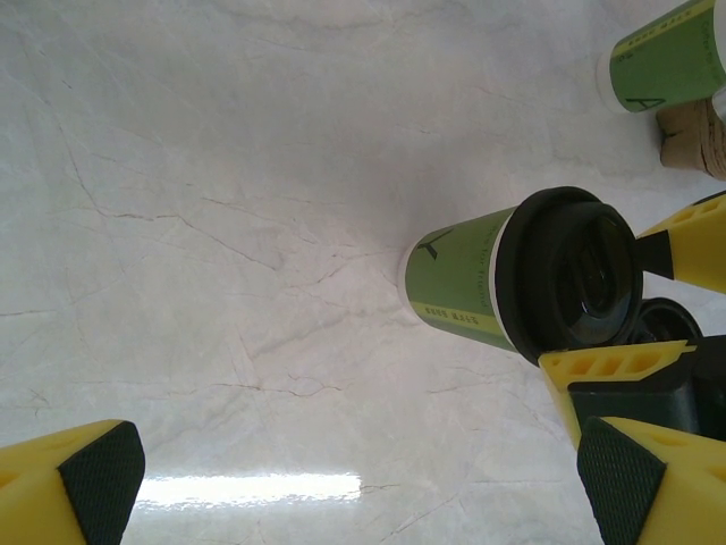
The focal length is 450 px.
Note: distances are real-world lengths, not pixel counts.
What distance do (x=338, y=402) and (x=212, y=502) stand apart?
0.286 feet

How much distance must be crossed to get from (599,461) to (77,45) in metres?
0.261

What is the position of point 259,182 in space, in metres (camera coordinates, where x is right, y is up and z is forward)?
(-0.055, 0.051, 0.250)

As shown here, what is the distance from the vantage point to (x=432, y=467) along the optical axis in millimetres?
307

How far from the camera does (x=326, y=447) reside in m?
0.269

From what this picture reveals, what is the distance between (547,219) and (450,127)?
0.481 ft

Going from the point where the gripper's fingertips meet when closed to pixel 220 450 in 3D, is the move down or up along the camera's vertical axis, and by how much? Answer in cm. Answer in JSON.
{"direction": "down", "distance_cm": 6.0}

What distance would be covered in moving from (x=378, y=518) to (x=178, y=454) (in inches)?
5.38

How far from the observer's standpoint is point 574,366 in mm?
164

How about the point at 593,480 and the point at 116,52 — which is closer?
the point at 593,480

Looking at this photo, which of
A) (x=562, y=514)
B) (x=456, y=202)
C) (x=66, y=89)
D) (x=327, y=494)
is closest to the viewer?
(x=66, y=89)

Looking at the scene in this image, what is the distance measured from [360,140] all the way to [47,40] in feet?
0.545

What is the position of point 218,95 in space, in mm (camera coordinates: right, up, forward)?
(-75, 96, 240)

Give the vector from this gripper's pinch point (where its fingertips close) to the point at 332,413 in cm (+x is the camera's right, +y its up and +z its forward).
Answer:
(-1.5, -5.0, 17.8)

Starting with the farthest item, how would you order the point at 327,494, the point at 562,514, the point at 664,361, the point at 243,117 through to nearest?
the point at 562,514
the point at 327,494
the point at 243,117
the point at 664,361

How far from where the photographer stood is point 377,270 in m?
0.287

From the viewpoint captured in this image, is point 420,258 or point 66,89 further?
point 420,258

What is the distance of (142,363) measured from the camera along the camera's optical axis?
0.221m

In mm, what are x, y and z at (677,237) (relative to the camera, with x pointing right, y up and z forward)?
(156, 18, 215)

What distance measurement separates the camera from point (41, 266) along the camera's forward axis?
20.1cm

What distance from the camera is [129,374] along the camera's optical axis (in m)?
0.218

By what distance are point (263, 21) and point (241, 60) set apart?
2.9cm

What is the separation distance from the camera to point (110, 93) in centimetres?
21.5

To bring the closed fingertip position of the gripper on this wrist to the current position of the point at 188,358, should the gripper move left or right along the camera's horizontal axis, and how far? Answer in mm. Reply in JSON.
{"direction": "left", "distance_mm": 88}

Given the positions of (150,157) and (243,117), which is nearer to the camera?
(150,157)

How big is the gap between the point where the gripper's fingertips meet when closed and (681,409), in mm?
93

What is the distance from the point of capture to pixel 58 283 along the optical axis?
20.4 cm
